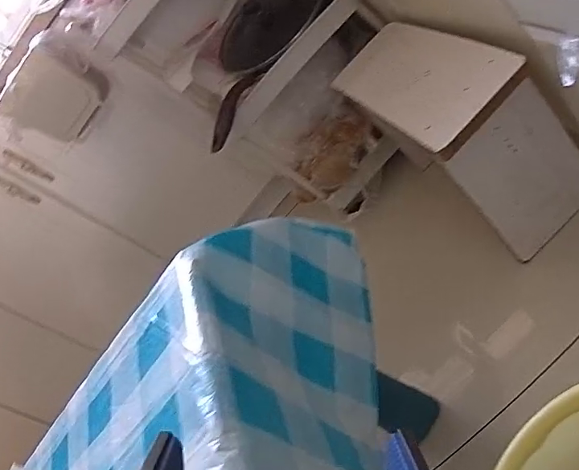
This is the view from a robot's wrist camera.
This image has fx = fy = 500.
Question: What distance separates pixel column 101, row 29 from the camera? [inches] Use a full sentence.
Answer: The z-distance from the camera to pixel column 101, row 29 is 30.7 inches.

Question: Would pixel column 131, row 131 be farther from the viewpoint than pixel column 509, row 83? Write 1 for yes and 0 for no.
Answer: 1

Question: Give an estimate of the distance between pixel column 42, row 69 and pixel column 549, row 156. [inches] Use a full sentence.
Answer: The distance from pixel column 42, row 69 to pixel column 549, row 156 is 34.5 inches.

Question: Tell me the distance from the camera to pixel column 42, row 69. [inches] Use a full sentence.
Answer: In camera coordinates, pixel column 42, row 69 has a depth of 32.9 inches.

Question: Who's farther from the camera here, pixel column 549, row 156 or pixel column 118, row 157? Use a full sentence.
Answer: Of the two, pixel column 549, row 156 and pixel column 118, row 157, the farther is pixel column 118, row 157.

